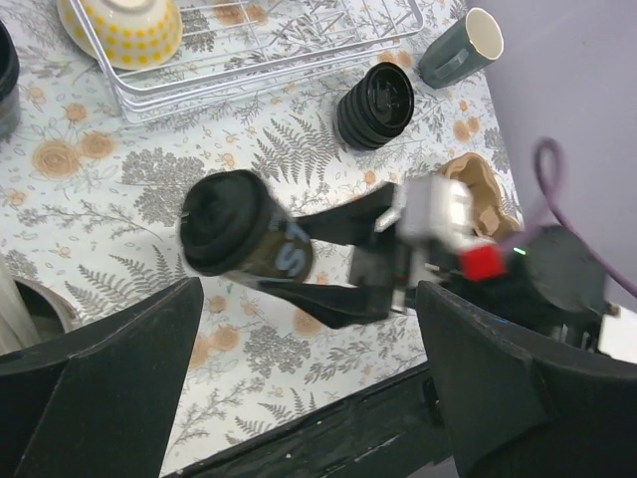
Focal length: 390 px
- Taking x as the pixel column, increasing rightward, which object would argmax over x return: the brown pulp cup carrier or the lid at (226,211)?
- the brown pulp cup carrier
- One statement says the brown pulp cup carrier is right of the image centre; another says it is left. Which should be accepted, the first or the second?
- the first
